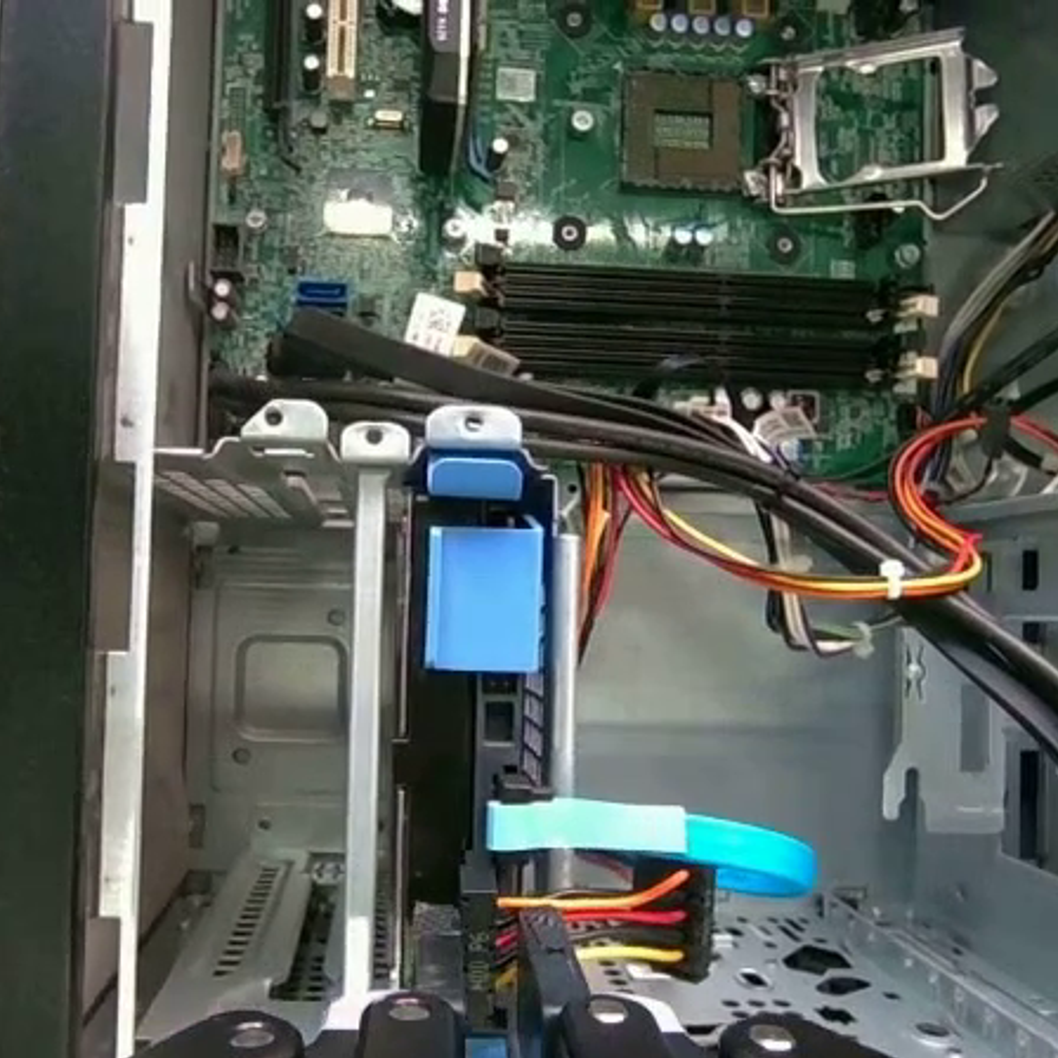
How wide must the gripper open to fit around the processor chip at (683, 131), in centimeters? Answer: around 4.0 centimeters
Need depth of the processor chip at (683, 131) from the camera. [centimeters] Answer: around 31.7 centimeters
